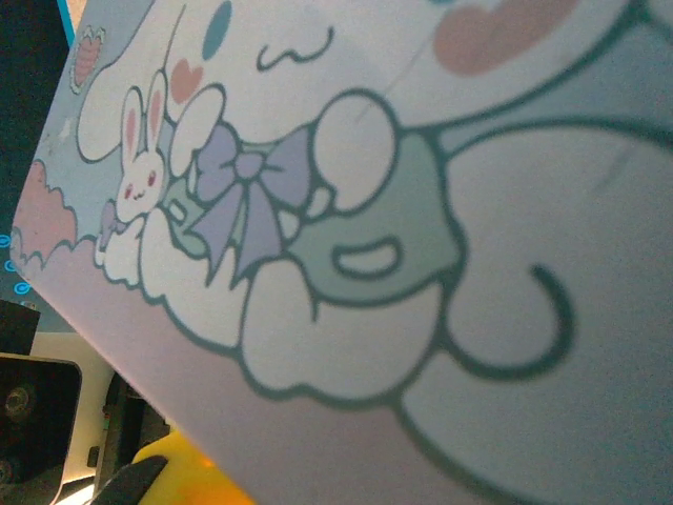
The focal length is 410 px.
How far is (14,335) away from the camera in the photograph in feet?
0.367

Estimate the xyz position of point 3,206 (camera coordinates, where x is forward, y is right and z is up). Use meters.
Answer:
(0.530, -0.435, 0.065)

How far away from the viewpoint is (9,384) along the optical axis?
4.31 inches

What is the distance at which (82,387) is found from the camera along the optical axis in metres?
0.136

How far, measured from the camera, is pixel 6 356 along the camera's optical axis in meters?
0.107

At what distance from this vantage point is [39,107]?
1.716 feet

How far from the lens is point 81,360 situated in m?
0.135

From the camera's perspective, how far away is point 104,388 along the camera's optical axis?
14.6 centimetres

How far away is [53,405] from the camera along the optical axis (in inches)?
4.75

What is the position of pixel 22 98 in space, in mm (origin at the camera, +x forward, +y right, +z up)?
(508, -393, 197)

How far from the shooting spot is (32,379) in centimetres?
11.5

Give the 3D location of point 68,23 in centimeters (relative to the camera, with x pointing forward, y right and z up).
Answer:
(49.5, -32.7, 28.3)
